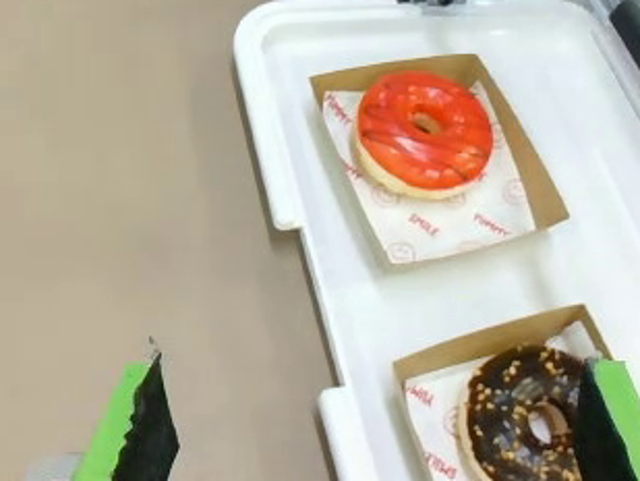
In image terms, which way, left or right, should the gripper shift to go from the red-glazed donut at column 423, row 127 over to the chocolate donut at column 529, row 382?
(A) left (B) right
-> (B) right
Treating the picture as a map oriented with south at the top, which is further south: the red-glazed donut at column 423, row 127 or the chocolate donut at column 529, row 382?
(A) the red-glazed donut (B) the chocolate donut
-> (A) the red-glazed donut
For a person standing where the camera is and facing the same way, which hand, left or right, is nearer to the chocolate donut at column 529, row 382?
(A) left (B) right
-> (B) right
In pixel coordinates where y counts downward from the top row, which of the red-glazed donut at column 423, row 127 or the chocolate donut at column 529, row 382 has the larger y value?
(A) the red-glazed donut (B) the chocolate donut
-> (B) the chocolate donut
